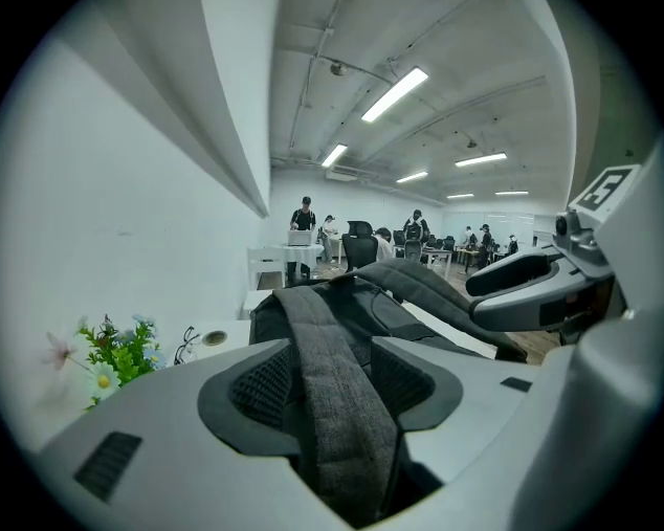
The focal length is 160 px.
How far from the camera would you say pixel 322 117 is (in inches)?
100.47

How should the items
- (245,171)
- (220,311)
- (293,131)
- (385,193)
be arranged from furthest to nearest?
1. (385,193)
2. (293,131)
3. (245,171)
4. (220,311)

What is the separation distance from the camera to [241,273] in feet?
4.99

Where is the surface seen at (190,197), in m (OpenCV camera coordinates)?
(-0.578, -0.276, 0.487)

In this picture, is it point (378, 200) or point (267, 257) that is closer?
point (267, 257)

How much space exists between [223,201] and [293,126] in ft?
9.21

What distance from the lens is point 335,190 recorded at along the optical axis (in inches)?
211.91

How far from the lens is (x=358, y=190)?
5.52 metres

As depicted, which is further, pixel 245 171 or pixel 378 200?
pixel 378 200

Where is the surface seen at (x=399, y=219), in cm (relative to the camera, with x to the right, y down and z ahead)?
(276.8, -189.0, 607.8)

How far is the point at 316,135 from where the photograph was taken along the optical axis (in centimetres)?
320.6

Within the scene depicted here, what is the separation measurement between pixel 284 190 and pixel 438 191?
6.51 m

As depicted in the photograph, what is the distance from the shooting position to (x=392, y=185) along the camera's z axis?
18.284 ft

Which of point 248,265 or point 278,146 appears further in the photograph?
point 278,146

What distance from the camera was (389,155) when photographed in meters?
4.14

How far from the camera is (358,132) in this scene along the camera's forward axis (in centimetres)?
308.2

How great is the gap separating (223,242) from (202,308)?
0.53 metres

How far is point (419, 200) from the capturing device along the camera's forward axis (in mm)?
6086

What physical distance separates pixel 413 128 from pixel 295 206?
13.748 ft

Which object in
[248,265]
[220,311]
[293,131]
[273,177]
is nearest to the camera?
[220,311]

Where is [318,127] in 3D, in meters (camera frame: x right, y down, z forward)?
(-0.292, -3.105, 2.878)

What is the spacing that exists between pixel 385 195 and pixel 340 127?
11.385 feet

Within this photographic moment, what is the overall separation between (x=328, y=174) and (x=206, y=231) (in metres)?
5.20
